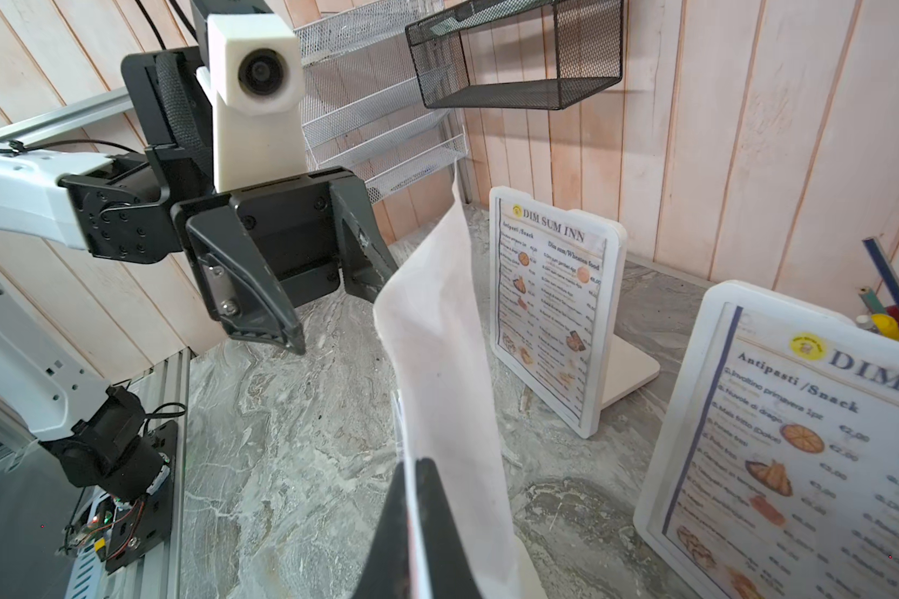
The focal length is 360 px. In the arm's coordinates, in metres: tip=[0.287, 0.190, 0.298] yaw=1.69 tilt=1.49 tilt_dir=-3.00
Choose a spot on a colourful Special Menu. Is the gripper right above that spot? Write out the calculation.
Colourful Special Menu: pixel (808, 494)
Going straight down, the gripper lands at: (420, 481)
Gap right in the image ≈ 0.174 m
Gap up in the image ≈ 0.060 m (measured parallel to the ground, though from here the point appears below the landing spot)
Image right, in the arm's axes = (cos(yaw), sin(yaw)) = (cos(1.69), sin(1.69)) = (-0.119, 0.993)
Image up, in the arm's axes = (-sin(yaw), cos(yaw)) = (-0.993, -0.119)
Move = gap right × image right + gap up × image up = 0.174 × (-0.119, 0.993) + 0.060 × (-0.993, -0.119) = (-0.080, 0.166) m
Target = tip + move = (0.287, 0.190) + (-0.080, 0.166) = (0.207, 0.356) m
Distance to move = √((-0.080)² + 0.166²) = 0.184 m
Lined up (within 0.02 m)? 0.184 ≥ 0.02, so no
